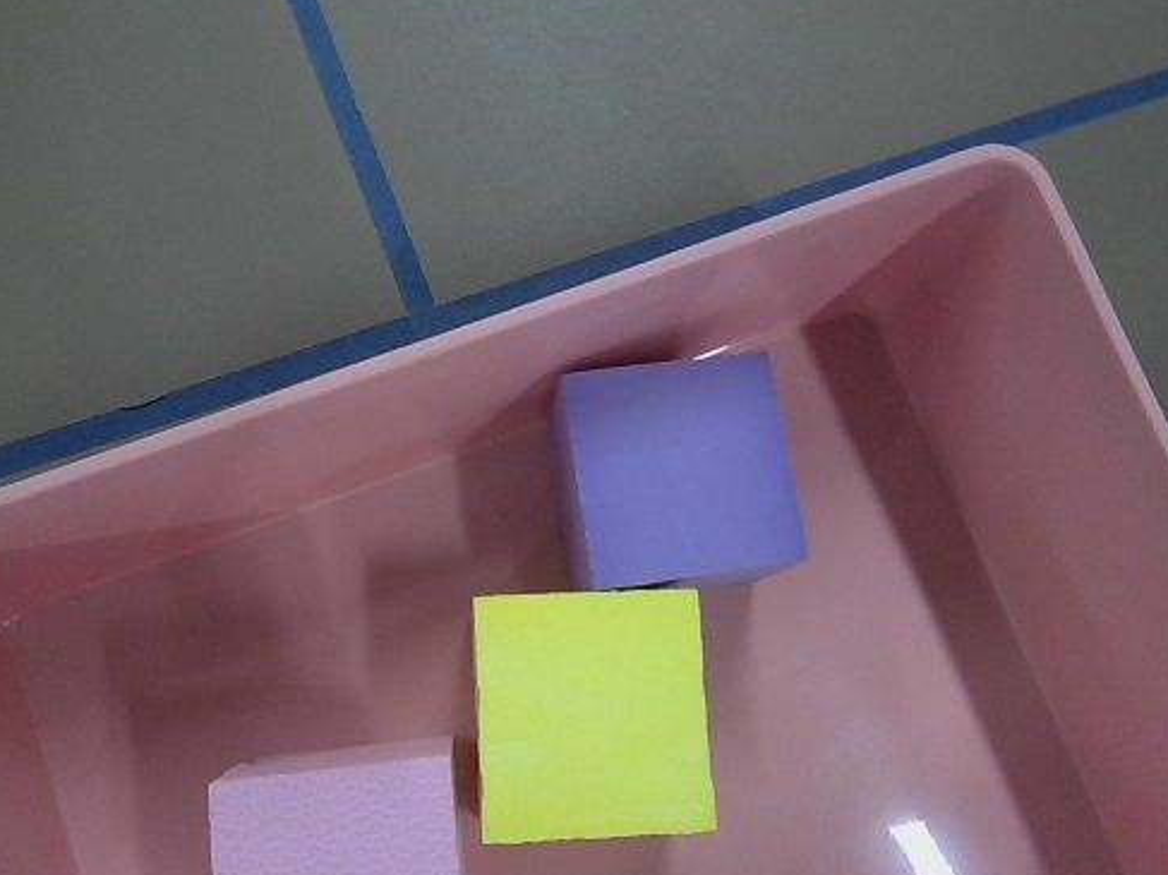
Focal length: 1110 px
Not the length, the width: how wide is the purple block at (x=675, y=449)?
approx. 6.3 cm
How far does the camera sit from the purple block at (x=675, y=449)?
approx. 30.8 cm
